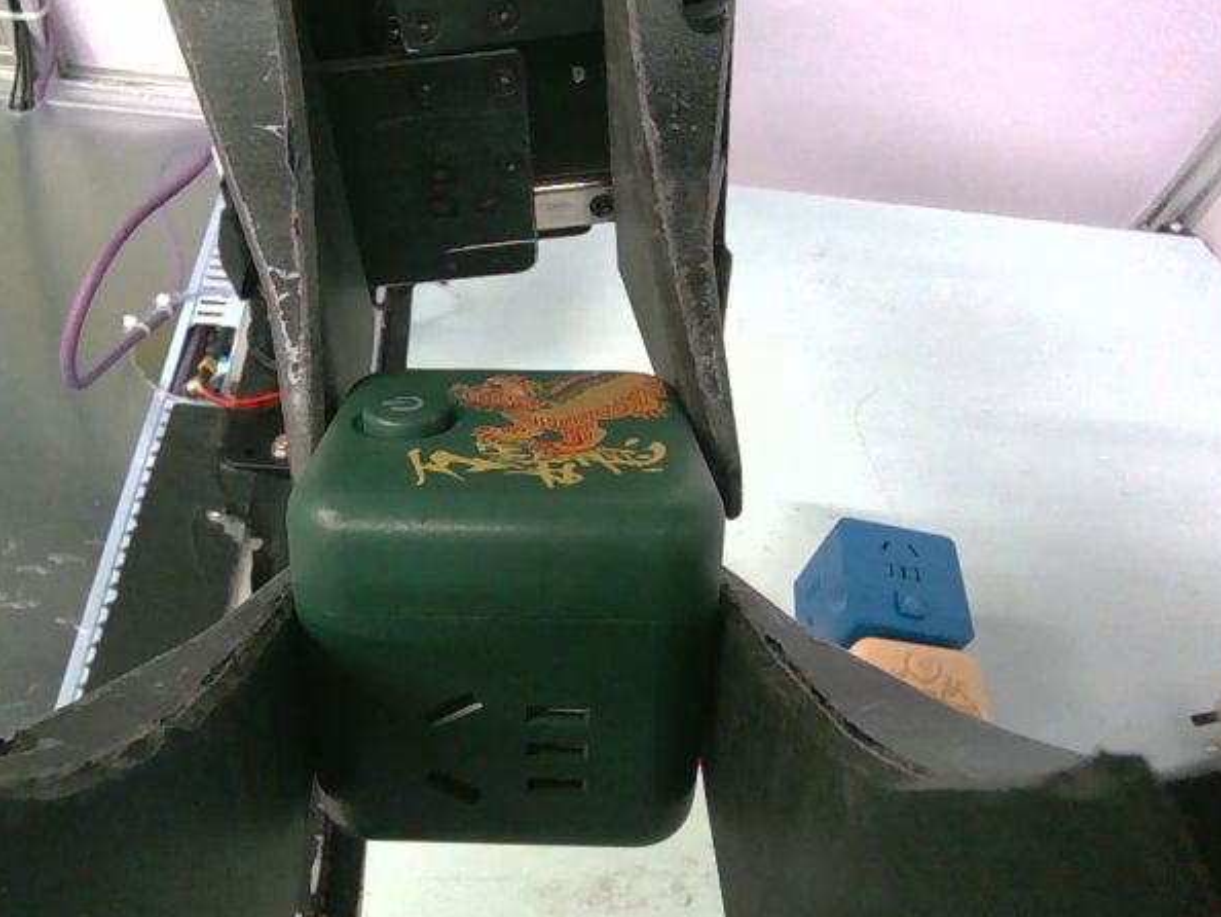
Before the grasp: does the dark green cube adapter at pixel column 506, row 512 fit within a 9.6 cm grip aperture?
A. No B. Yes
B
